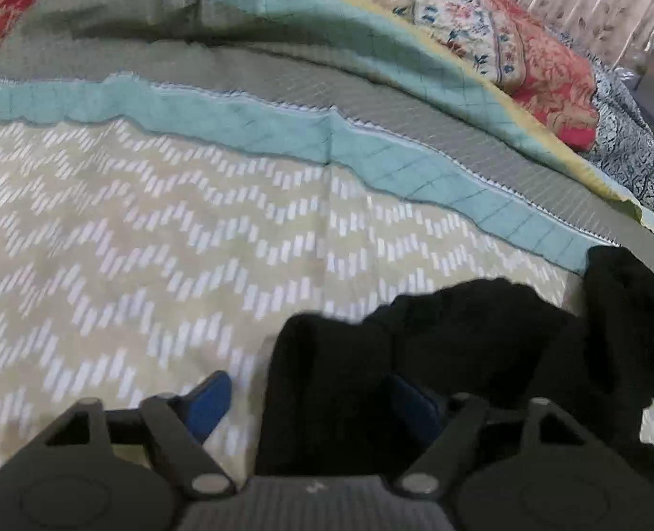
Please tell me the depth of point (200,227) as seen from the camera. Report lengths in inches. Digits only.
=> 7.5
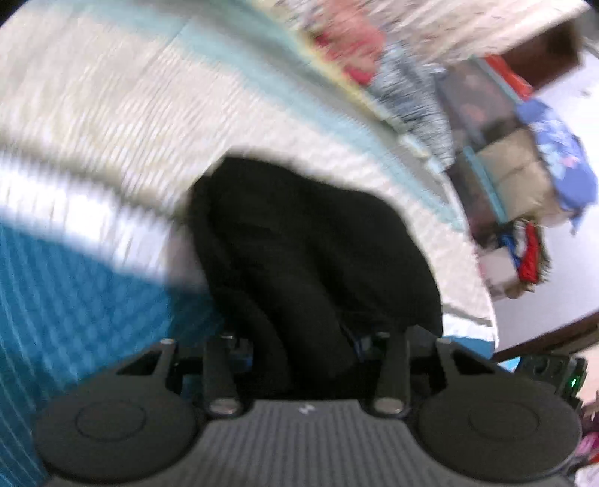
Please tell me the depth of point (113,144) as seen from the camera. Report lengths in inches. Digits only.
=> 6.8
